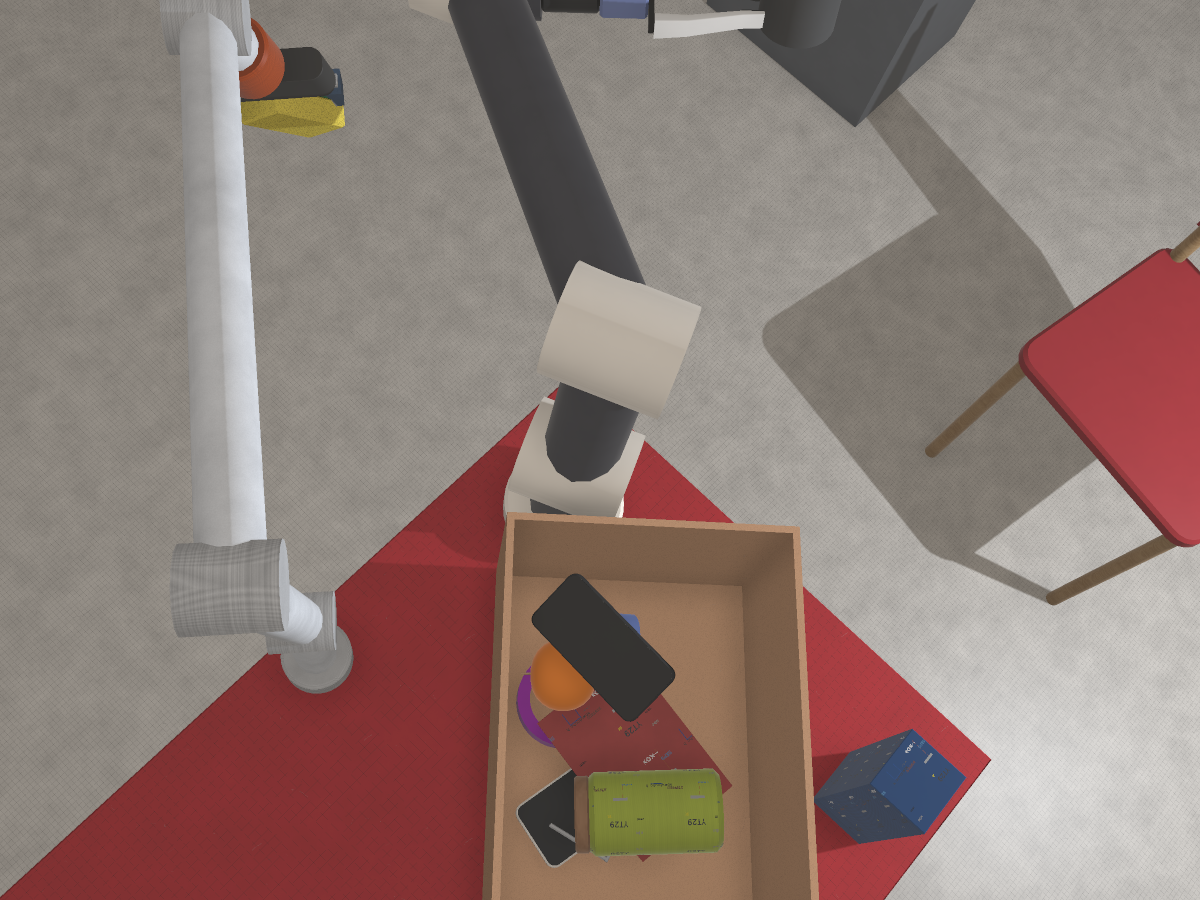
- How wide is the jar at pixel (649, 812), so I know how far to open the claw?
- Roughly 0.3 feet.
- What would the jar at pixel (649, 812) measure tip to tip?
- That's around 0.5 feet.
- Let me know whether the phone at pixel (603, 647) exceeds 0.56 feet in width. (Y/N)
- N
